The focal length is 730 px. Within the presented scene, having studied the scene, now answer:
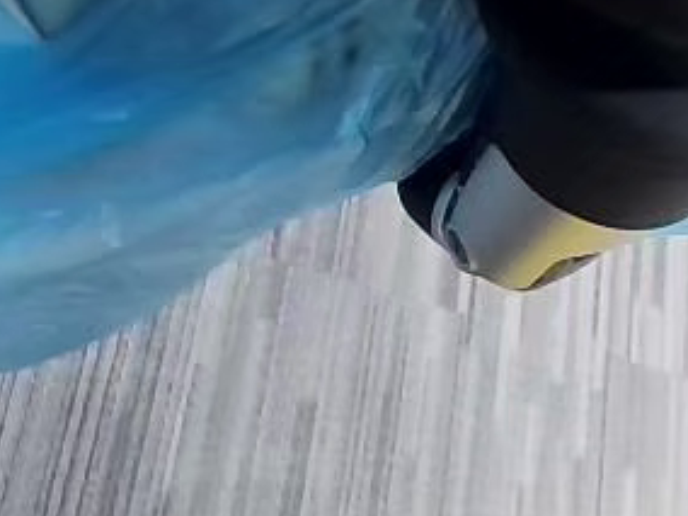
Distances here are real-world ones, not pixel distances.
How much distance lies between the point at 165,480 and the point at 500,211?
69.2cm

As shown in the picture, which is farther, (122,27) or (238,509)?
(238,509)

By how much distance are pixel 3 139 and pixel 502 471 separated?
96.8cm

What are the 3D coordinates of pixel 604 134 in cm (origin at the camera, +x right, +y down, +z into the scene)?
(2.8, -1.3, 7.5)

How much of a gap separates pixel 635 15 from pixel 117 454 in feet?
2.331

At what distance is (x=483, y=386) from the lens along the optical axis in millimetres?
969

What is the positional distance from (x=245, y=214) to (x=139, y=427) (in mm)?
649

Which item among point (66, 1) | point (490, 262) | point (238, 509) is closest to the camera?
point (66, 1)

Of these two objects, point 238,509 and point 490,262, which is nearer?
point 490,262

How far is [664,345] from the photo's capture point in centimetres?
120.8

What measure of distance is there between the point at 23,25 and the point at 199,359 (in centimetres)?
67.8

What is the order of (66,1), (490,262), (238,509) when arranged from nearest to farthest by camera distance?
(66,1)
(490,262)
(238,509)

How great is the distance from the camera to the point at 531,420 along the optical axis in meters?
1.021

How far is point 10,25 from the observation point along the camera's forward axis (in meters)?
0.090

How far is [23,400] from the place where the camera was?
0.663 m

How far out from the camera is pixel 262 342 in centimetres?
78.8

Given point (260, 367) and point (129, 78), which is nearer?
point (129, 78)

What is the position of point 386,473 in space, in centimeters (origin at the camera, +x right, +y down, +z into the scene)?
(5.2, 24.2, 88.1)

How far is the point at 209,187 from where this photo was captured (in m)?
0.103

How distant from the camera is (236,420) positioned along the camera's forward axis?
0.772 metres

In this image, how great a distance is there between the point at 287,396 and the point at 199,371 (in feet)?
0.335

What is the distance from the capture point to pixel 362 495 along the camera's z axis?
860mm

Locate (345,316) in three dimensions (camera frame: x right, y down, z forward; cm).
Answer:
(0.3, 6.3, 84.4)
